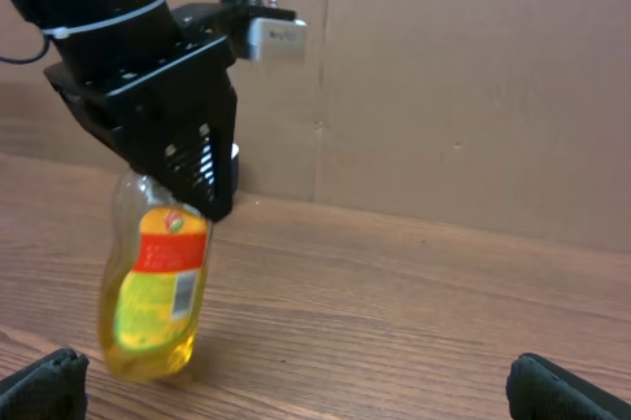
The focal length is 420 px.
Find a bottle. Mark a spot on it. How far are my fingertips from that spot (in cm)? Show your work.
Where the fingertips would meet: pixel (306, 373), depth ≈ 9.5 cm
Bottle: pixel (153, 272), depth ≈ 24.5 cm
Forward = object depth − fingertip depth = 24.5 − 9.5 = 15.0 cm
Right of the fingertips ≈ -9.0 cm
Down from the fingertips ≈ -0.3 cm
Straight-line distance = √(forward² + right² + down²) = √(15.0² + (-9.0)² + (-0.3)²) = 17.5 cm
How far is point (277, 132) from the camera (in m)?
0.634
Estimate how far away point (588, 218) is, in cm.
56.0
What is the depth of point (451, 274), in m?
0.490
